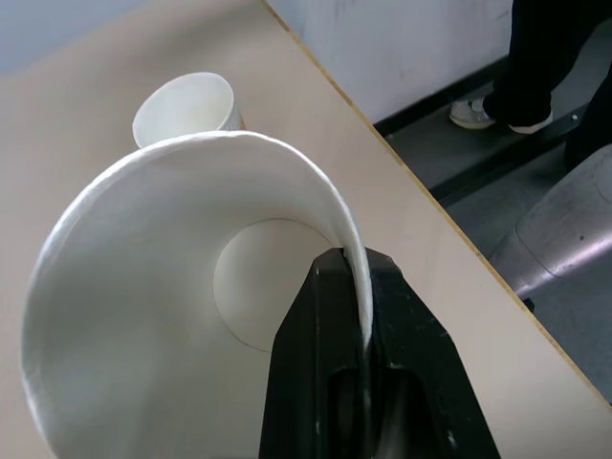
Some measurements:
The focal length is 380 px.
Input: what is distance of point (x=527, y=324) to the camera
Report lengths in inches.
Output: 8.5
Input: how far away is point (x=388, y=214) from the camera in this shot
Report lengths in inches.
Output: 10.3
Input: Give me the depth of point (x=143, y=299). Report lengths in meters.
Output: 0.108
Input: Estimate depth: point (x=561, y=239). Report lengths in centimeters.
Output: 38.3
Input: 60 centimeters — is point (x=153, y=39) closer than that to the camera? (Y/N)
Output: Y
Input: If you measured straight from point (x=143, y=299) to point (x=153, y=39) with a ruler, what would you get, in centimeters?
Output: 40.1
